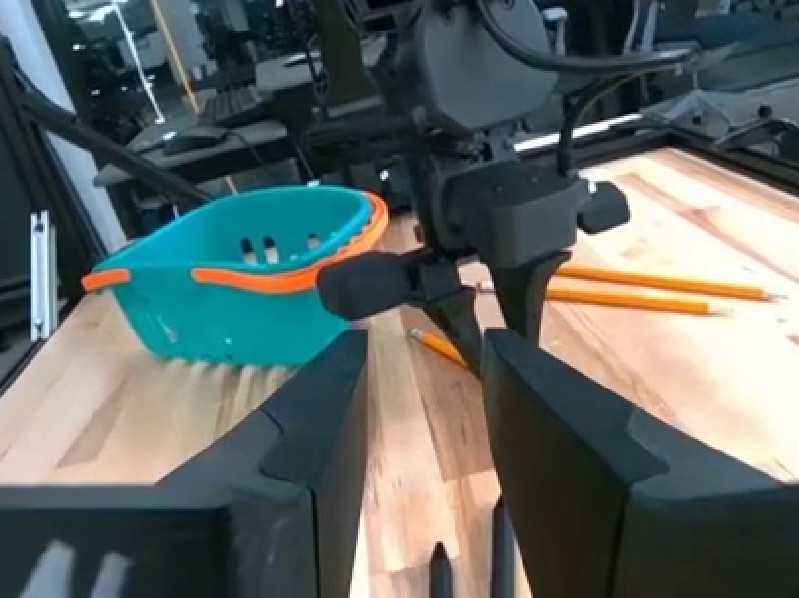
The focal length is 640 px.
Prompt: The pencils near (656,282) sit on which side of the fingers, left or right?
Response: right

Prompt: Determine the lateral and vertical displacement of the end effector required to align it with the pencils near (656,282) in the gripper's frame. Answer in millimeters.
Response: 208 mm to the right, 140 mm down

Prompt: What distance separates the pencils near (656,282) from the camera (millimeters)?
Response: 485 mm

